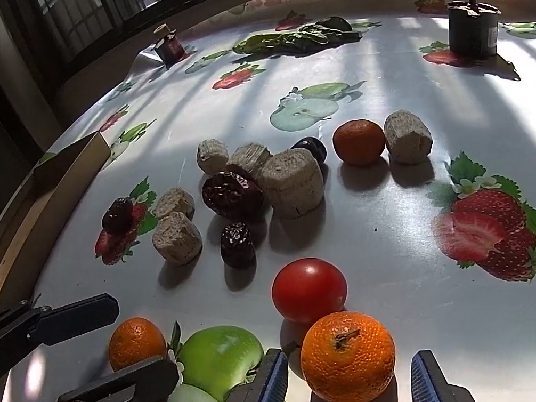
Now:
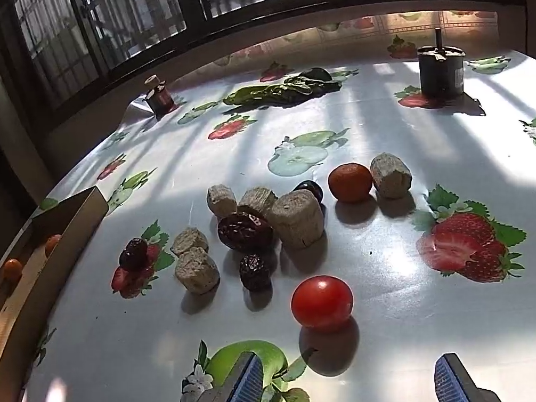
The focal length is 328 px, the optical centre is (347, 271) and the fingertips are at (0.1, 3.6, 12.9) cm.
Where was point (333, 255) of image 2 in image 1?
[331, 229]
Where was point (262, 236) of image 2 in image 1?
[249, 202]
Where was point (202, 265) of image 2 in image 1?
[181, 233]
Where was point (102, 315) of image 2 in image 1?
[82, 282]
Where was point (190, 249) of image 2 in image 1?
[170, 213]
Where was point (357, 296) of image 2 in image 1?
[353, 284]
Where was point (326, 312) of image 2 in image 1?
[312, 304]
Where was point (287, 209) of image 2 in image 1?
[279, 171]
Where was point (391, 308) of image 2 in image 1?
[393, 303]
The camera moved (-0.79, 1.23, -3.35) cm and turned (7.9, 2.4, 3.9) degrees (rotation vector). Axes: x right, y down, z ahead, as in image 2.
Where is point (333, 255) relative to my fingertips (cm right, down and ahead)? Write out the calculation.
Match in image 1: (331, 229)
Lens distortion: small
With the camera's turn undone = (331, 229) rotated by (-7.9, -2.4, -3.9) degrees = (316, 276)
Parallax in y = 276 − 255 = 21 px
Pixels from centre = 276 − 271 = 5 px
Depth = (focal length × move down − pixels from centre × move ahead) ÷ parallax = (328 × 1.23 − 5 × (-3.35)) ÷ 21 = (403.44 − (-16.75)) ÷ 21 = 420.19 ÷ 21 = 20.0 cm
Right of the camera = (x − centre x) × depth ÷ focal length = (333 − 347) × 20.0 ÷ 328 = -0.9 cm
Down from the camera = (y − centre y) × depth ÷ focal length = (255 − 271) × 20.0 ÷ 328 = -1.0 cm
Offset = (right, down, depth) − fingertips = (-0.9, -1.0, 20.0) − (0.1, 3.6, 12.9) = (-1.0, -4.6, 7.1) cm
Between the fingers? no
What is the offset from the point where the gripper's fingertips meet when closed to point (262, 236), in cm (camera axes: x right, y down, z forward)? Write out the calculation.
Match in image 1: (249, 202)
Lens distortion: too large to triangulate
Depth by eye ≈ 20.8 cm
Right of the camera = (x − centre x) × depth ÷ focal length = (262 − 347) × 20.8 ÷ 328 = -5.4 cm
Down from the camera = (y − centre y) × depth ÷ focal length = (236 − 271) × 20.8 ÷ 328 = -2.2 cm
Offset = (right, down, depth) − fingertips = (-5.4, -2.2, 20.8) − (0.1, 3.6, 12.9) = (-5.5, -5.8, 7.9) cm
Between the fingers? no
